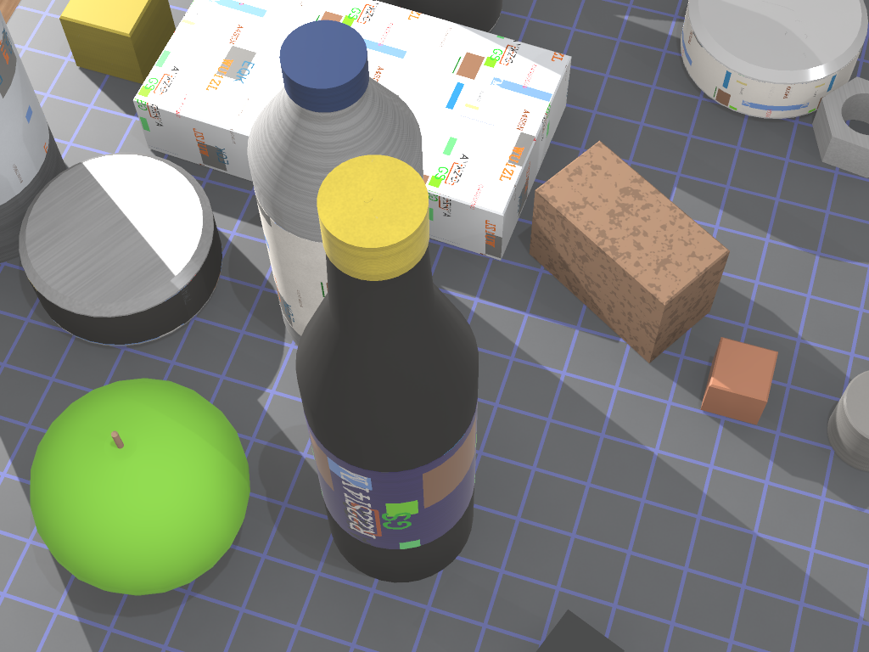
Compute the depth of the block at (118, 35) in camera coordinates. Tell me briefly.
=> Looks like 651 mm.
Which one is more in the foreground, the spot at pixel (163, 528) or the bottle at (389, 379)? Tell me briefly.
=> The bottle at (389, 379) sits closer.
Please tell me the depth of the spot at pixel (444, 125) as seen from the camera. Tell me briefly.
=> Close to 620 mm.
